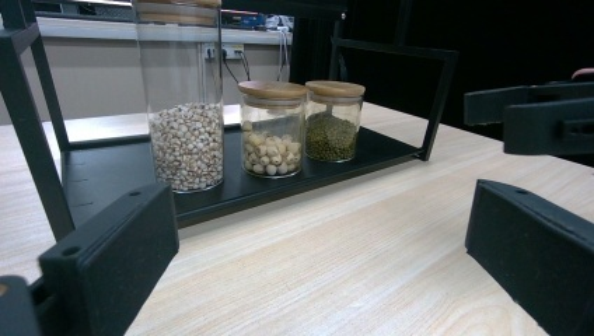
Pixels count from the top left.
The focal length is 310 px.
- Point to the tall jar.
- (182, 98)
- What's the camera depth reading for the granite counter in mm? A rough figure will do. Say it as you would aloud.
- not found
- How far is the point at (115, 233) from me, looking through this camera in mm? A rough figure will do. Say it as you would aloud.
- sixty-five millimetres
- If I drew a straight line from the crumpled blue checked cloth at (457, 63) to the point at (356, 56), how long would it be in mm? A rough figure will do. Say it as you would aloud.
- not in the image
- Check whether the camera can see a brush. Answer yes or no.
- no
